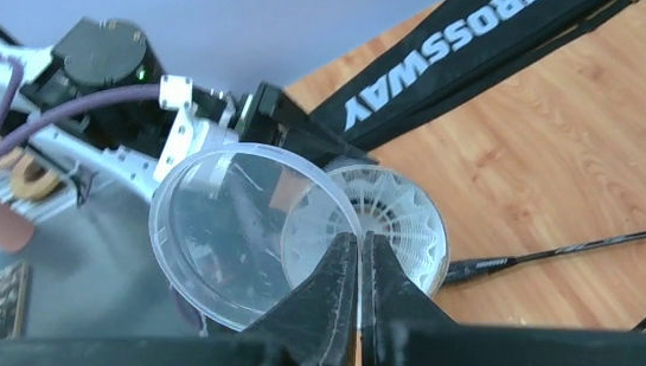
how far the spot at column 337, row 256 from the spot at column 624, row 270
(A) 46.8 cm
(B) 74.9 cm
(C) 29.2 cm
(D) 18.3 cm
A
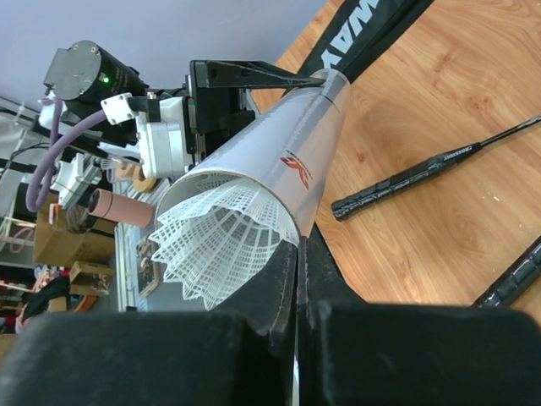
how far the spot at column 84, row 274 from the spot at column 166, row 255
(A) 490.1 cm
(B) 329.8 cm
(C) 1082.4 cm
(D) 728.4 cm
B
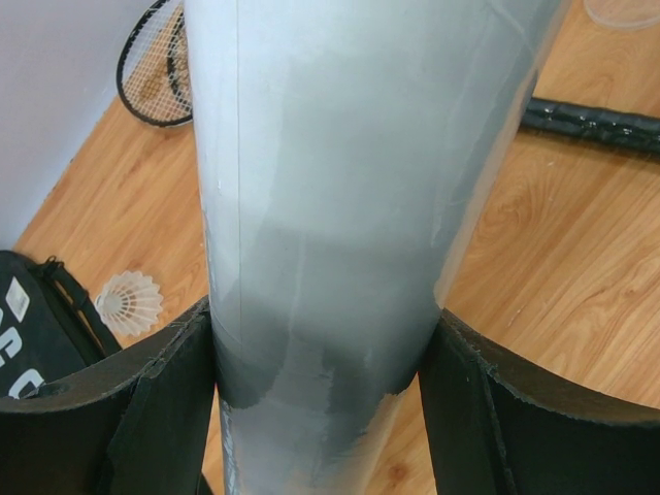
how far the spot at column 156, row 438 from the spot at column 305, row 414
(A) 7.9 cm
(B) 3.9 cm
B
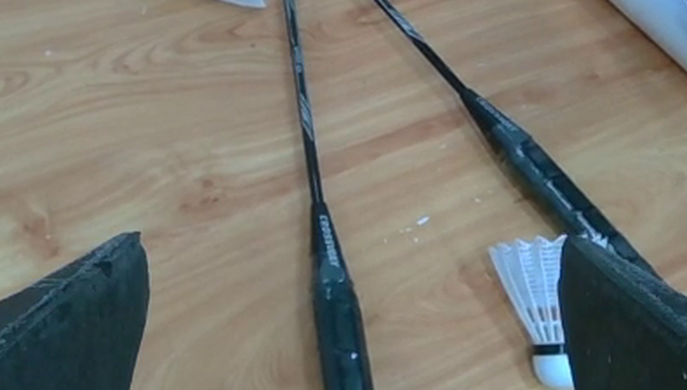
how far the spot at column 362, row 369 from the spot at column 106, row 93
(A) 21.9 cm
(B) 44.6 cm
A
